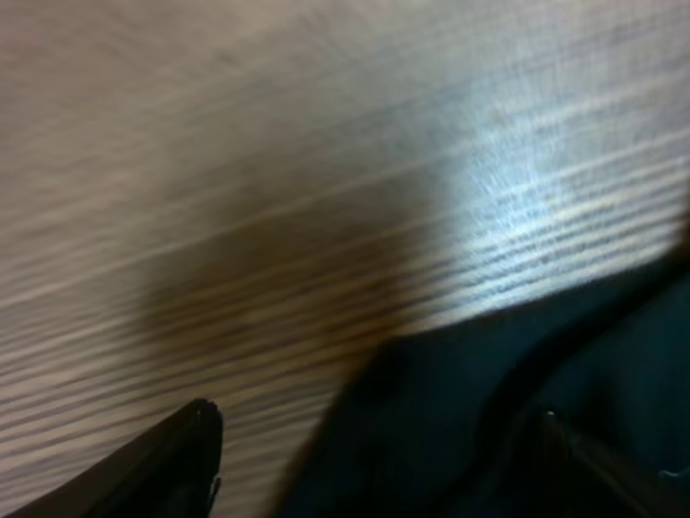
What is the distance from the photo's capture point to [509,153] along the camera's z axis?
0.370ft

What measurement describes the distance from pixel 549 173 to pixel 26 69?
5.38 inches

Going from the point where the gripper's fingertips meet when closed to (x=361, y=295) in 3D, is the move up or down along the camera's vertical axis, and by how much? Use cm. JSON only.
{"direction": "up", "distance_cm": 2.5}

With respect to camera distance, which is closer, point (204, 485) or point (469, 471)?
point (204, 485)

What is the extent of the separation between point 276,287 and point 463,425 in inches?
2.36

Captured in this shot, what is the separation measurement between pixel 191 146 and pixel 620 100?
107 mm

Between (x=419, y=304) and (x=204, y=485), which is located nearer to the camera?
(x=204, y=485)

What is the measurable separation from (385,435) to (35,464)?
9.7cm

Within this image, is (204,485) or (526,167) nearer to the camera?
(204,485)

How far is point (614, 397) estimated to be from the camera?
111mm

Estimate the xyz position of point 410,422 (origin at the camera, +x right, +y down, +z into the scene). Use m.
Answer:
(0.017, 0.042, 0.120)

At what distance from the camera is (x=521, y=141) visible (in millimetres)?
112

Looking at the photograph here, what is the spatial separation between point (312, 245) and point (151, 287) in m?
0.044

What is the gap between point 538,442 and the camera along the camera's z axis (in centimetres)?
8.9

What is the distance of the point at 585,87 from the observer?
4.31 inches

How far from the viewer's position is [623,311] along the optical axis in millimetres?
112

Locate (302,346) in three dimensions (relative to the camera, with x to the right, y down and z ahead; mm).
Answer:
(-11, 23, 122)

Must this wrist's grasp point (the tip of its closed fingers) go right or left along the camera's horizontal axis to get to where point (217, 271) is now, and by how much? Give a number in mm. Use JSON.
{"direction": "left", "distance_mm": 39}

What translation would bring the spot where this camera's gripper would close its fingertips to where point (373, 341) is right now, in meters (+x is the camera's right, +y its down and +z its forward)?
(0.001, -0.013, 0.025)

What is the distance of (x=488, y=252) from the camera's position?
0.377 feet

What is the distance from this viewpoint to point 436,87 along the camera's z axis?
11.4 centimetres

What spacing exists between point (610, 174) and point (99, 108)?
131 millimetres

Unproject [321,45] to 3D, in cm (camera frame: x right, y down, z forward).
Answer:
(-0.6, -5.3, 11.7)

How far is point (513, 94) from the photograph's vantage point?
11.2cm

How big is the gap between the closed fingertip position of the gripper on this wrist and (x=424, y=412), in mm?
29
